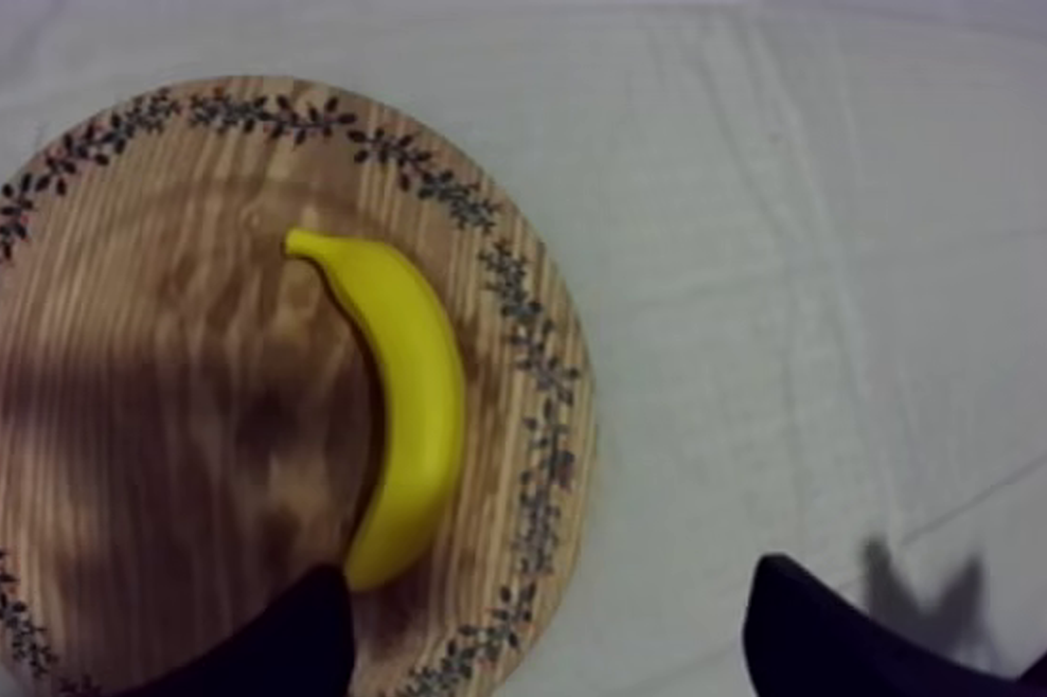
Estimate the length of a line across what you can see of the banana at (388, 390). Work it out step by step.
True span ≈ 13.8 cm
Endpoints: (361, 238), (419, 555)
Span in the image = √((419 - 361)² + (555 - 238)²) = 322 px
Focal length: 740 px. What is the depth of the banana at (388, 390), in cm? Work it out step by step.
Depth = focal length × true span / span in the image = 740 × 13.8 / 322 = 31.7 cm
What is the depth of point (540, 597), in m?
0.316
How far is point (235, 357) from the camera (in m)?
0.304
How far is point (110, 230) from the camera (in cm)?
29.4
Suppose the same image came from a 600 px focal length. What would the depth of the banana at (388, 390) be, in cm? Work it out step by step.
Depth = focal length × true span / span in the image = 600 × 13.8 / 322 = 25.7 cm
